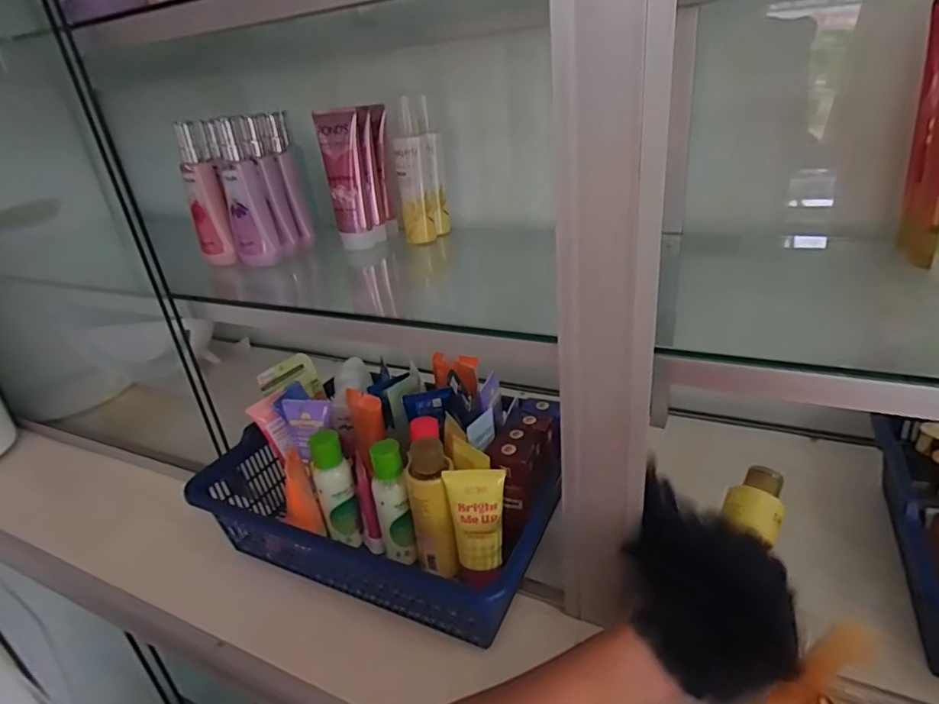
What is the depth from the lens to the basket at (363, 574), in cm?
55.4
